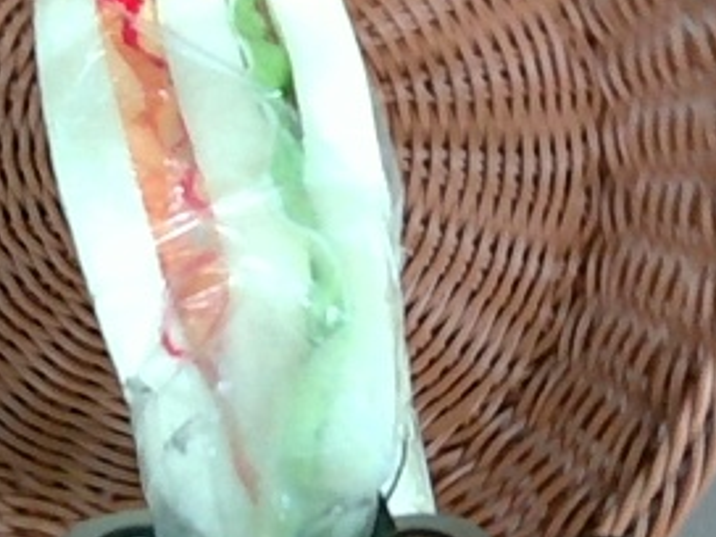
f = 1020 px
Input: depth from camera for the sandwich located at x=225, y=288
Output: Approximately 0.13 m.
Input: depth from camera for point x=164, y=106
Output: Approximately 0.13 m.
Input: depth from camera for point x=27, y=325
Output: Approximately 0.28 m.
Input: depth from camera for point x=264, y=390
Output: Approximately 0.13 m.
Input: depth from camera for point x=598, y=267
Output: Approximately 0.28 m.
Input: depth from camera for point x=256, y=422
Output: Approximately 0.12 m.
